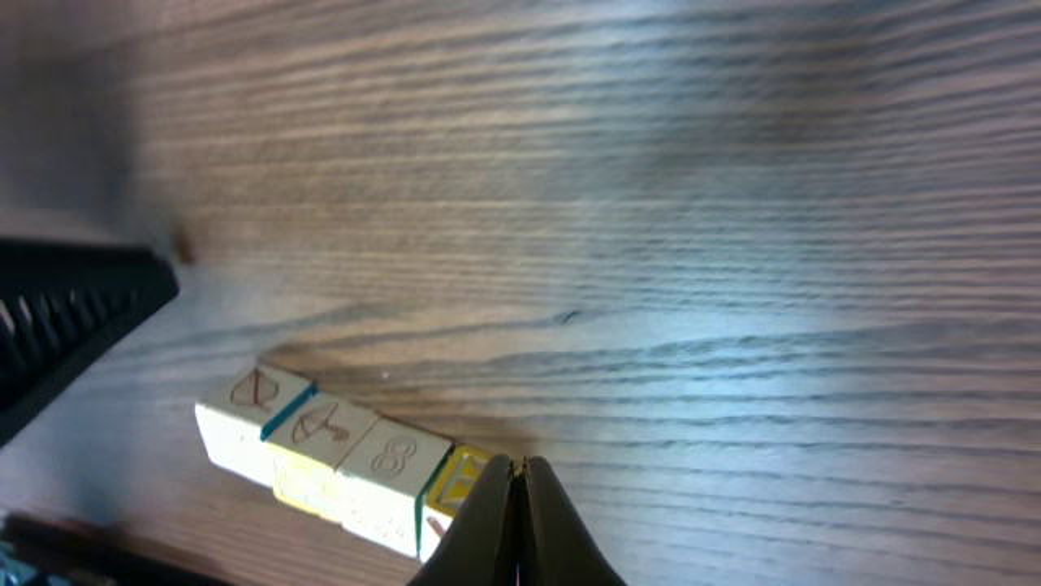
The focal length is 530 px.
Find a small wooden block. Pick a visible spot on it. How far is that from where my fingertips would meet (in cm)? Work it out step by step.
Where the fingertips would meet: at (514, 484), depth ≈ 9.5 cm
Small wooden block: at (248, 407), depth ≈ 19.2 cm
Ahead = object depth - fingertip depth = 19.2 - 9.5 = 9.7 cm
Right of the fingertips ≈ -9.8 cm
Down from the fingertips ≈ 0.8 cm
Distance = √(ahead² + right² + down²) = √(9.7² + (-9.8)² + 0.8²) = 13.8 cm
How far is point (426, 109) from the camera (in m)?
0.140
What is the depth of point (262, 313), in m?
0.200
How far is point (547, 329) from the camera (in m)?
0.157
